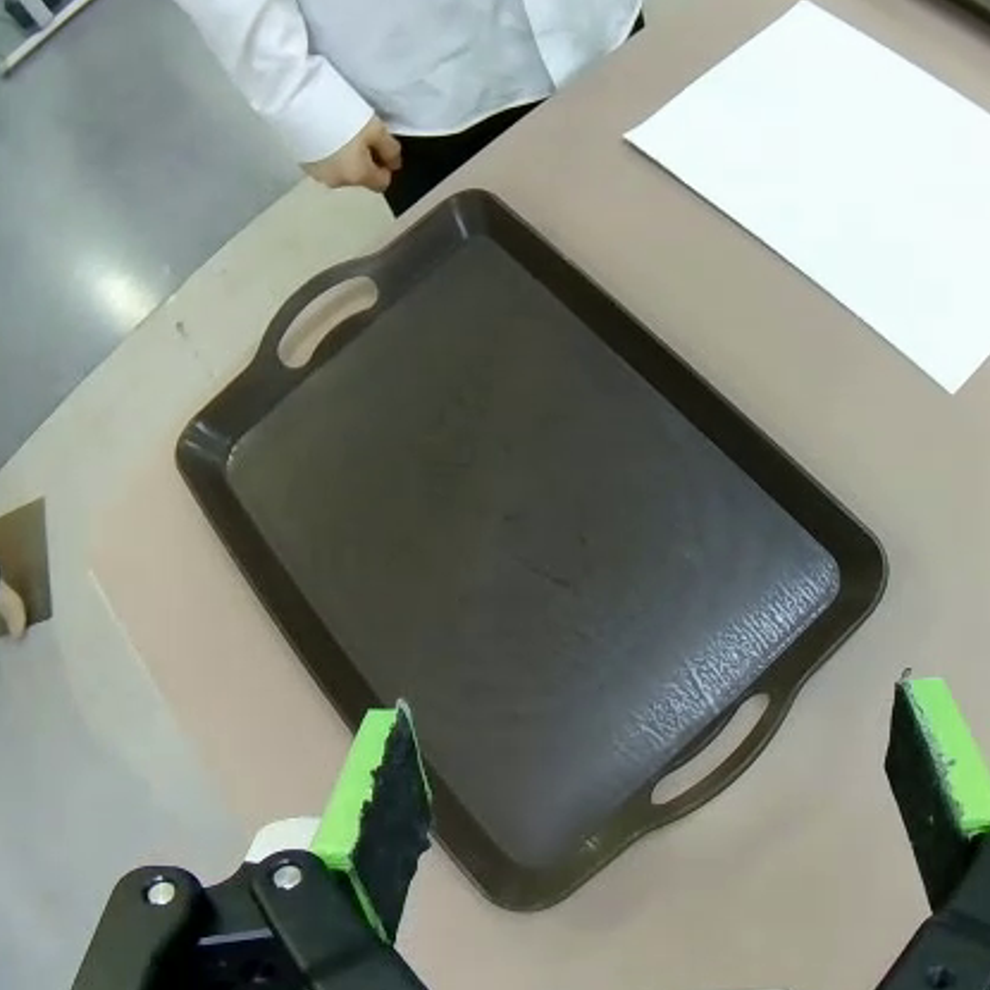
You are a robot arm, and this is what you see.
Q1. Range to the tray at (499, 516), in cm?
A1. 52.0 cm.

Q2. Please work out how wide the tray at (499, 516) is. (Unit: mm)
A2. 291 mm.

